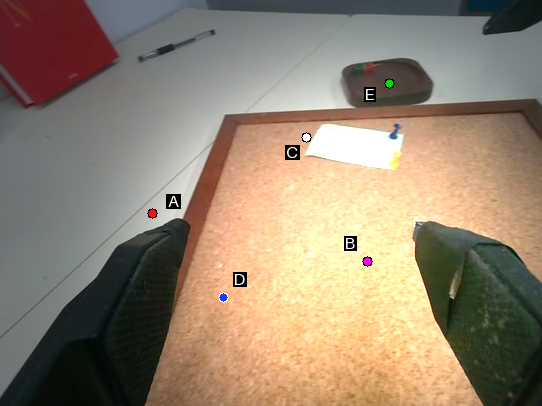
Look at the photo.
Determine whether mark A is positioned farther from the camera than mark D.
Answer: yes
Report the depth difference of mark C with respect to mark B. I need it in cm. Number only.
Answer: 10.3
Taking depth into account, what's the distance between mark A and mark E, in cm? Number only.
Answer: 27.7
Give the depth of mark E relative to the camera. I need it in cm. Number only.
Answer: 35.7
